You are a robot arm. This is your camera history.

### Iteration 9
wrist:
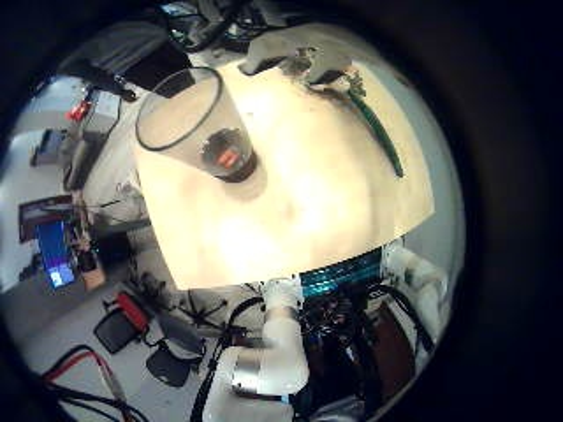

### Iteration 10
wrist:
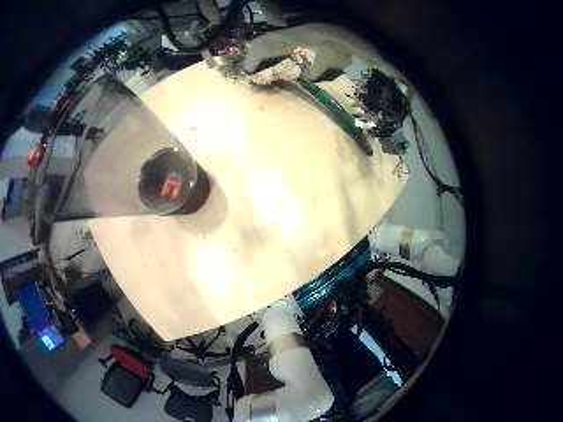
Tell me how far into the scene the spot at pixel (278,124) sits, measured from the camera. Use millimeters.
It's 240 millimetres away.
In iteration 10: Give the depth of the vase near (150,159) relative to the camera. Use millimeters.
Depth: 87 millimetres.
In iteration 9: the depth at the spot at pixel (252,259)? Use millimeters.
I'd say 372 millimetres.
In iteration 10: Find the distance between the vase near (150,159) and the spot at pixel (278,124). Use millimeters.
The distance is about 310 millimetres.
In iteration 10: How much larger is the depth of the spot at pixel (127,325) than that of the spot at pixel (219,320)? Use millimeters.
Just about 925 millimetres.
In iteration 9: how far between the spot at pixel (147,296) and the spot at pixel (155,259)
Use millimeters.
About 792 millimetres, straight-line.
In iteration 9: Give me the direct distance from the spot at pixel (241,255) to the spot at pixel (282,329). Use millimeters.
Straight line: 219 millimetres.
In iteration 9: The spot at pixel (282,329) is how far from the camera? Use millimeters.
Maybe 228 millimetres.
